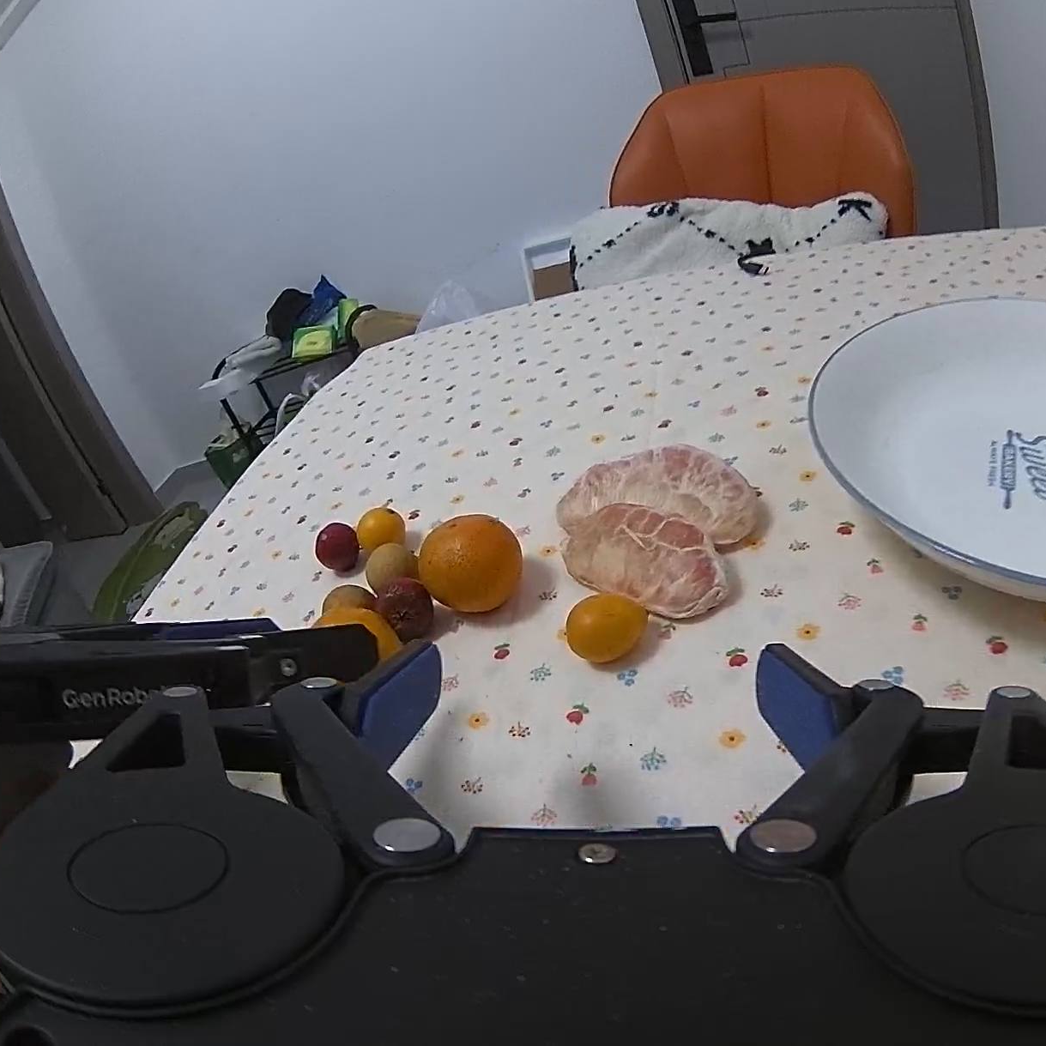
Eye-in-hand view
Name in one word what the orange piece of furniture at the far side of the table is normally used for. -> Sitting
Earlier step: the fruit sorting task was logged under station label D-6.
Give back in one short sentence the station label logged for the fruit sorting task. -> The station label was D-6.
How wide is the small yellow kumquat at (x=607, y=628) from the gripper's point of view? Roughly is fine. -> approx. 1 inch
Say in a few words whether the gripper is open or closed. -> The gripper is open.
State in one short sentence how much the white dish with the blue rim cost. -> I can't tell the dish's price from the photo.
